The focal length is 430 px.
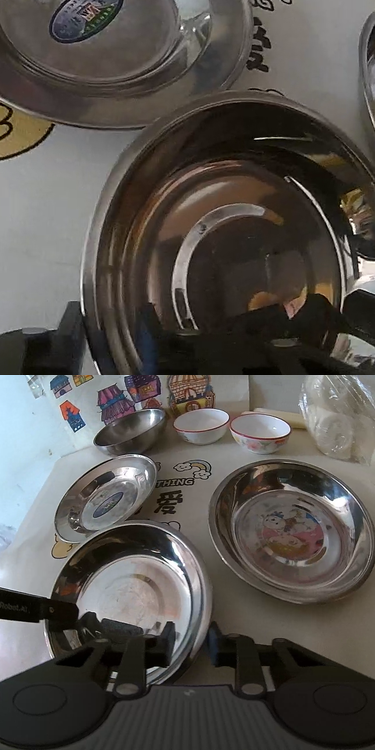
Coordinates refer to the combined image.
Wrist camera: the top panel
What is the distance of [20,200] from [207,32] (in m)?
0.128

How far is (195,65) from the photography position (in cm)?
20.9

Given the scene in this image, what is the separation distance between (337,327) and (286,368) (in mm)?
127

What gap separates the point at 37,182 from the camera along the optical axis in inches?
6.98

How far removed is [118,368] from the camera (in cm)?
13.7

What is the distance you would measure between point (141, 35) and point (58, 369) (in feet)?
0.578

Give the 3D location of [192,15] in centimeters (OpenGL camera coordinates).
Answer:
(0.5, 9.4, -22.6)

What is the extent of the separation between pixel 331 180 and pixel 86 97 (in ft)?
0.397

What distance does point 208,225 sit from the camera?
18.8cm

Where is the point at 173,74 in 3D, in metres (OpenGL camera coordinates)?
(-0.006, 0.055, -0.207)

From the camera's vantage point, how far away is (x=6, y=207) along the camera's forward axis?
0.169 metres

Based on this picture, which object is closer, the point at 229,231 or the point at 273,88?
the point at 229,231

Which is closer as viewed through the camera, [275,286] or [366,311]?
[366,311]

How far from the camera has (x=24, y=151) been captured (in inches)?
7.03

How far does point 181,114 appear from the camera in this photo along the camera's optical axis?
168 millimetres

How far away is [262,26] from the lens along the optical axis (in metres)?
0.252

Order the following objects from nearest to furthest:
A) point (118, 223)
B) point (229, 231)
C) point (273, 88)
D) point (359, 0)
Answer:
point (118, 223)
point (229, 231)
point (273, 88)
point (359, 0)
